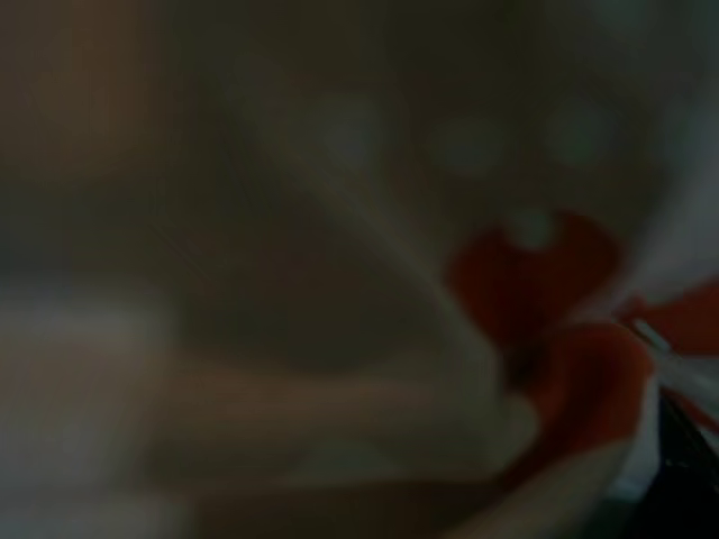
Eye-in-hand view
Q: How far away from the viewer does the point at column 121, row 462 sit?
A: 75 millimetres
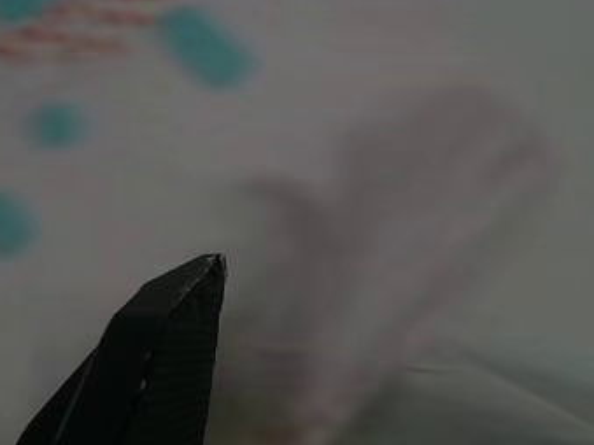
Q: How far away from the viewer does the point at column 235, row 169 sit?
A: 271 millimetres
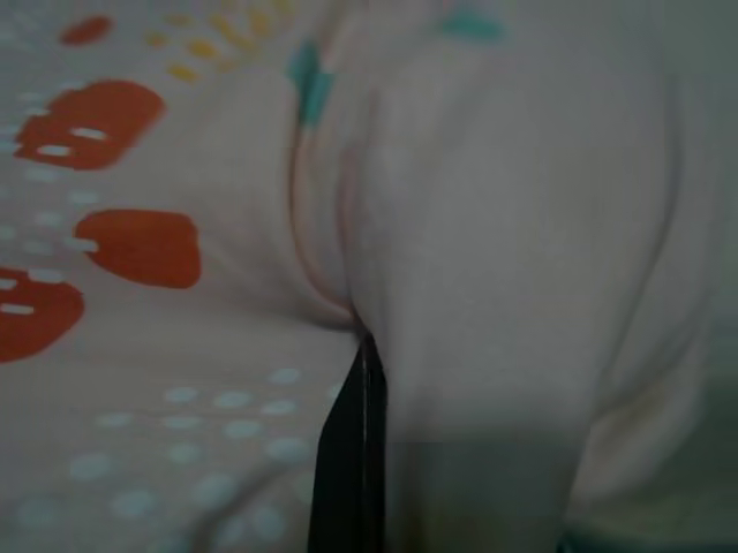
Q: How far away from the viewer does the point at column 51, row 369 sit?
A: 98 millimetres
